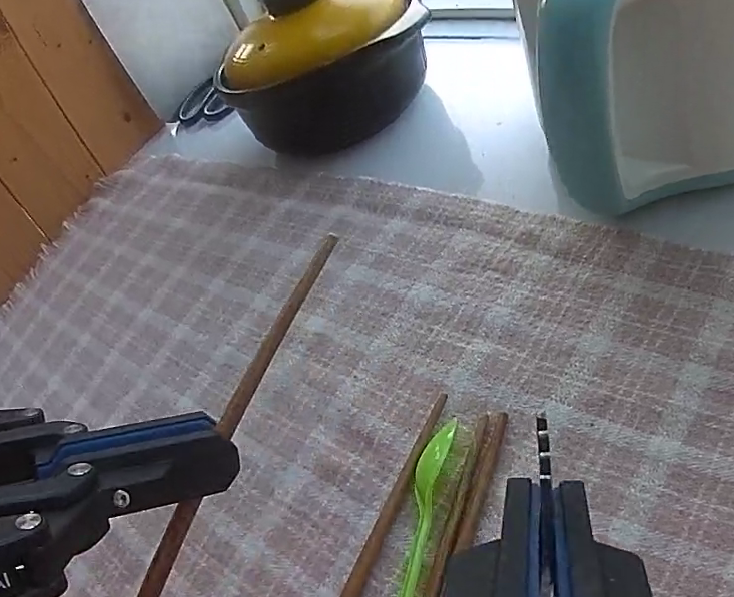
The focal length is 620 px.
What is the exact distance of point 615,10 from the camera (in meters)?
0.212

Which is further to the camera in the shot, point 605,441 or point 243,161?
point 243,161

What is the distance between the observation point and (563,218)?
12.66 inches

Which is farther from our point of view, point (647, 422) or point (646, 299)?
point (646, 299)

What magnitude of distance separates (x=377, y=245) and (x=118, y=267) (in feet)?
0.800

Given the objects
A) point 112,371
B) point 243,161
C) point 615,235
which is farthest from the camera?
point 243,161

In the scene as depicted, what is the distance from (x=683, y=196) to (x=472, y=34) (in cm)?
29.4

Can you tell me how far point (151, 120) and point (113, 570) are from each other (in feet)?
1.614

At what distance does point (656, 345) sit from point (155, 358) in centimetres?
30.0

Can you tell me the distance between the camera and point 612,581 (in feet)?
0.269

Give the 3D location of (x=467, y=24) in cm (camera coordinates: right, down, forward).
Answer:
(8.1, -25.5, 52.8)

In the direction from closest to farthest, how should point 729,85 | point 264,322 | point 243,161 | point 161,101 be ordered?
point 729,85, point 264,322, point 243,161, point 161,101

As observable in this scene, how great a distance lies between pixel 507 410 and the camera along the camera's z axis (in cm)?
26.1

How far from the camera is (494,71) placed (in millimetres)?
459

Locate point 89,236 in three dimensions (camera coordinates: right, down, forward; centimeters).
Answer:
(-26.9, -6.0, 54.5)

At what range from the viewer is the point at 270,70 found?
408 millimetres

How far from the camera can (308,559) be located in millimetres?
254

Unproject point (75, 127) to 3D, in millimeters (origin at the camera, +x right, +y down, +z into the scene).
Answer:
(-314, -175, 577)

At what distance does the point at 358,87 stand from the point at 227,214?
13.4cm

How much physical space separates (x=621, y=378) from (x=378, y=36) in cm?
27.7

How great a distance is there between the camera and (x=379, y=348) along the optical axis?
0.313 metres

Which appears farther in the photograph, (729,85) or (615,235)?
(615,235)

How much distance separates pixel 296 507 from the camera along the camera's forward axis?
0.274 meters
